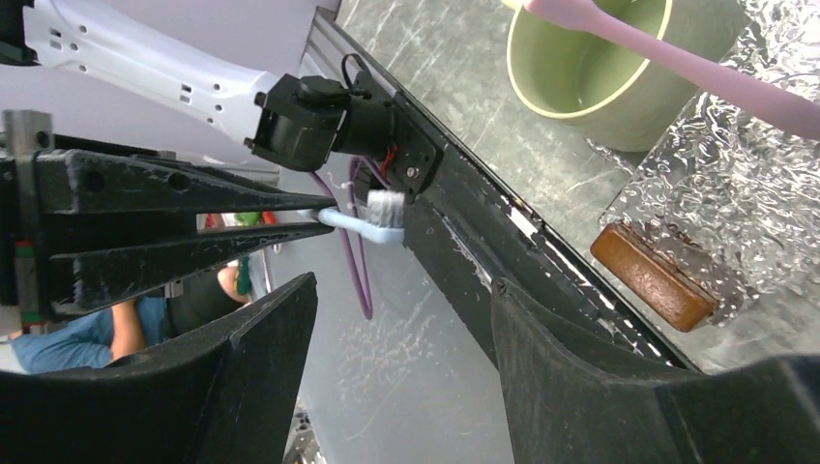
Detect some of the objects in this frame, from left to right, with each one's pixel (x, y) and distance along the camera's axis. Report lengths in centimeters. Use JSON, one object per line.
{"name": "brown rectangular block", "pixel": [681, 302], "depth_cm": 18.4}
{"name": "crinkled silver foil", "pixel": [732, 198], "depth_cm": 18.0}
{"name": "pink plastic spoon", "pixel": [787, 111], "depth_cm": 16.2}

